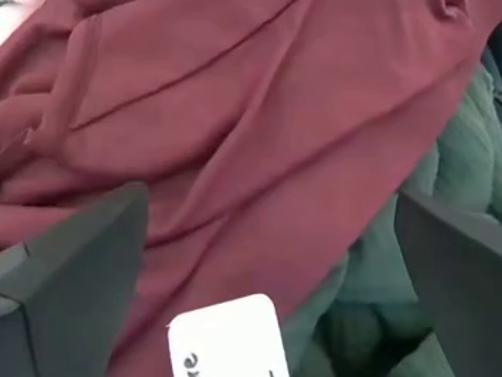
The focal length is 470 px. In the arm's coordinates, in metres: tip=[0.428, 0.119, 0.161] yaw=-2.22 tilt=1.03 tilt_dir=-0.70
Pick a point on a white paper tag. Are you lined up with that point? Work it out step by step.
White paper tag: pixel (223, 336)
Going straight down, the gripper lands at: (251, 274)
Error right in the image: about -0.008 m
Error up in the image: about -0.016 m
Image right, in the arm's axes = (cos(yaw), sin(yaw)) = (cos(-2.22), sin(-2.22)) = (-0.605, -0.797)
Image up, in the arm's axes = (-sin(yaw), cos(yaw)) = (0.797, -0.605)
Move = error right * image right + error up * image up = -0.008 * (-0.605, -0.797) + (-0.016) * (0.797, -0.605) = (-0.008, 0.016) m
New position = tip + move = (0.428, 0.119) + (-0.008, 0.016) = (0.420, 0.135) m
Length of the move = sqrt((-0.008)^2 + 0.016^2) = 0.018 m
Lined up (within 0.02 m)? 0.018 < 0.02, so yes
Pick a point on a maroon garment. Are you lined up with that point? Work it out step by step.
Maroon garment: pixel (254, 88)
Going straight down, the gripper lands at: (251, 274)
Error right in the image: about 0.000 m
Error up in the image: about 0.056 m
Image right, in the arm's axes = (cos(yaw), sin(yaw)) = (cos(-2.22), sin(-2.22)) = (-0.605, -0.797)
Image up, in the arm's axes = (-sin(yaw), cos(yaw)) = (0.797, -0.605)
Move = error right * image right + error up * image up = 0.000 * (-0.605, -0.797) + 0.056 * (0.797, -0.605) = (0.045, -0.034) m
New position = tip + move = (0.428, 0.119) + (0.045, -0.034) = (0.473, 0.085) m
Length of the move = sqrt(0.045^2 + (-0.034)^2) = 0.056 m
Lined up (within 0.02 m)? 0.056 >= 0.02, so no
